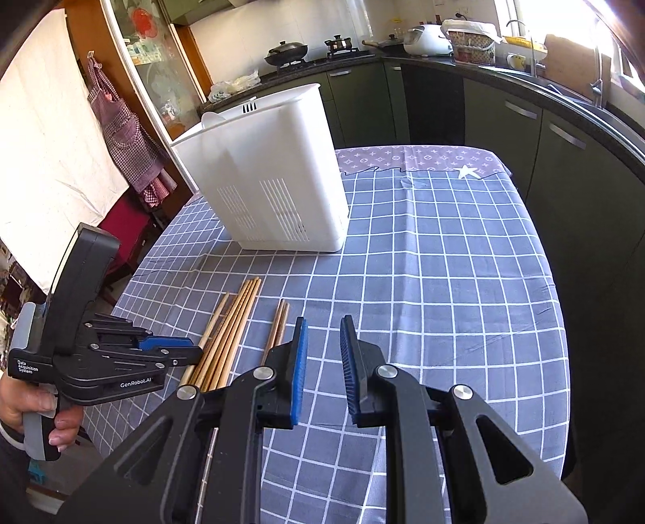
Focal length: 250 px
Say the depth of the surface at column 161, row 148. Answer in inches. 38.5in
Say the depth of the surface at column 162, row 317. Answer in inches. 10.5in
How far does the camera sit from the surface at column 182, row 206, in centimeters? 128.2cm
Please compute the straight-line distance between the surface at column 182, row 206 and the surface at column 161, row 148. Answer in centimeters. 39.1cm
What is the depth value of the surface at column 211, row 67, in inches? 56.2in
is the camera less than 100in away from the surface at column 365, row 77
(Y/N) Y
